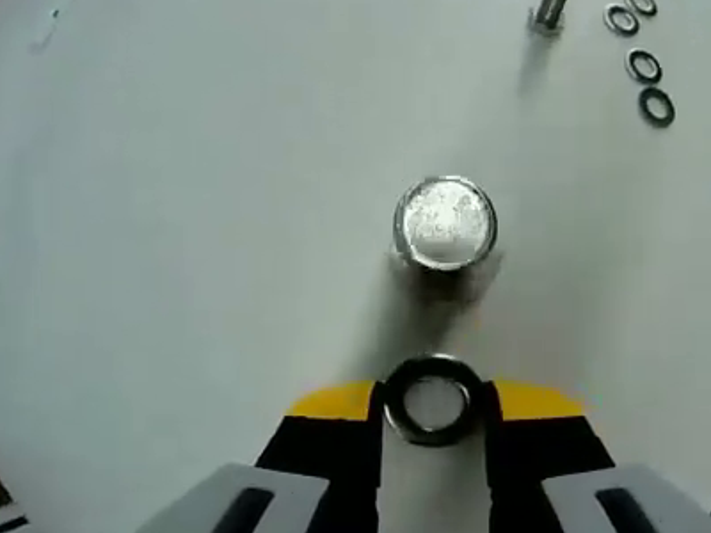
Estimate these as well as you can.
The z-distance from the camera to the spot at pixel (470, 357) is 12.7 cm.
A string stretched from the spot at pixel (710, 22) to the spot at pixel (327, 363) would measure 26.2 cm.
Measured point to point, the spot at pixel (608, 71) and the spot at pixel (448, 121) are 7.7 cm apart.
